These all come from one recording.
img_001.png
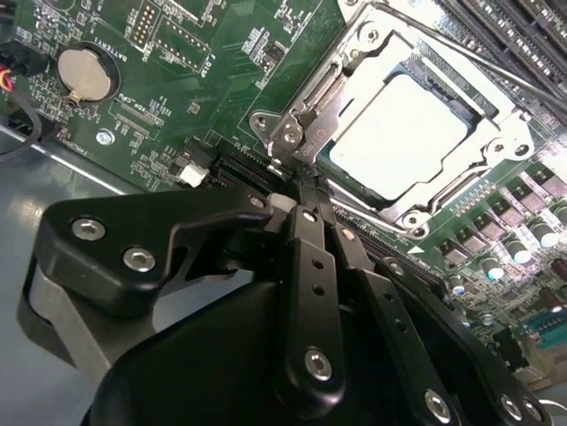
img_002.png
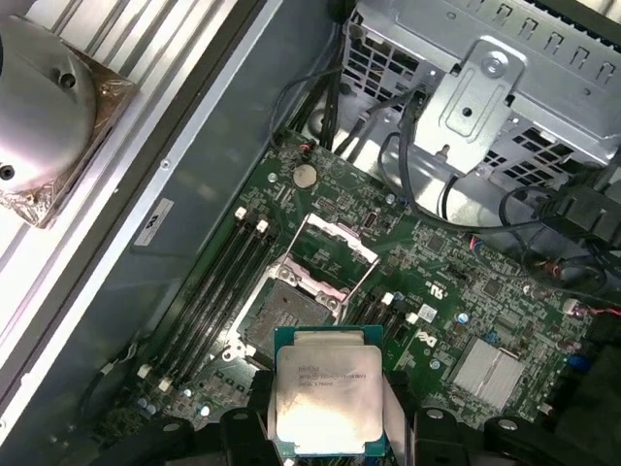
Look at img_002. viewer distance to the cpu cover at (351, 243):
27 centimetres.
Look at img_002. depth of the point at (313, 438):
15 centimetres.
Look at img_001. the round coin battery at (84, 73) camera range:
13 centimetres.
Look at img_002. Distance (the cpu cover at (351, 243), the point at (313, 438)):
15 centimetres.
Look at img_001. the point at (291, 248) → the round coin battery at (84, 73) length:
11 centimetres.
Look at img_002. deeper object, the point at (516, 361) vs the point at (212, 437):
The point at (516, 361).
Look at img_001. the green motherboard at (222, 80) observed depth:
14 centimetres.
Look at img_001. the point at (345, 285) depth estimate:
10 centimetres.
